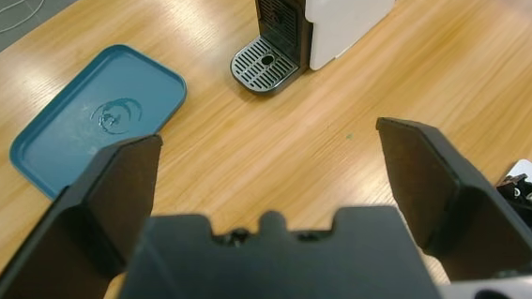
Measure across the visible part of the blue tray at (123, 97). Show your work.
True size ≈ 24.0 cm
Edges: (36, 184), (157, 63)
Size in pixels = √((157 − 36)² + (184 − 63)²) = 171 px
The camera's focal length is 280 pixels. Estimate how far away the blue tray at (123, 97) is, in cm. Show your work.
Distance = focal length × true size / size in pixels = 280 × 24.0 / 171 = 39.3 cm
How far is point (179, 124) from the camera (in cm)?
40.2
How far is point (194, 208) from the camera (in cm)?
35.8
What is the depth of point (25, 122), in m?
0.417
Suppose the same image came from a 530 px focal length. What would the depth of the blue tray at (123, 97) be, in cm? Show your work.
Distance = focal length × true size / size in pixels = 530 × 24.0 / 171 = 74.4 cm
